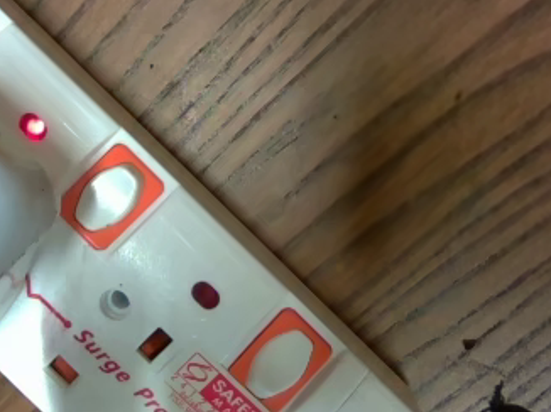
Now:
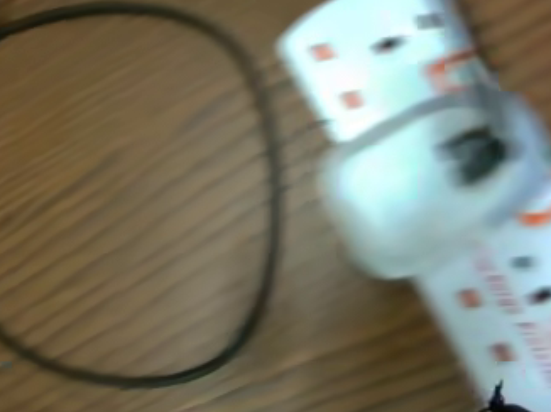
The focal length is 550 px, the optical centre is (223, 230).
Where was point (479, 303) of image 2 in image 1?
[74, 375]
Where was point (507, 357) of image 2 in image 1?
out of view
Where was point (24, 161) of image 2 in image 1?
out of view
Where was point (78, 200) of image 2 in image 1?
out of view
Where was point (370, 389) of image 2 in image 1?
out of view
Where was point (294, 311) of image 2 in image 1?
out of view
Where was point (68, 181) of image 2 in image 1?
out of view
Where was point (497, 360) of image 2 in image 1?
out of view
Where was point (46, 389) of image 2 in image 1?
out of view
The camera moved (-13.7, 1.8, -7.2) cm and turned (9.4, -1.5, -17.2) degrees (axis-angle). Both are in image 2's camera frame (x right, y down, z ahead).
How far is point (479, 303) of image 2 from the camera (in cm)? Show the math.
In image 1: (74, 375)
Lens distortion: small
Without the rotation = (74, 375) rotated by (-9.4, 1.5, 17.2) degrees = (30, 422)
Shift in x = 30 - 479 = -449 px
Pixels from centre = 30 - 223 = -193 px
Depth = (focal length * move right - pixels from centre * move ahead) / shift = (550 * (-13.7) - (-193) * (-7.2)) / (-449) = (-7535 - 1389.6) / (-449) = -8924.6 / (-449) = 19.9 cm
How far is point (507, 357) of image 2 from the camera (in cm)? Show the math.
In image 1: out of view, so can't triangulate
Depth ≈ 19.5 cm
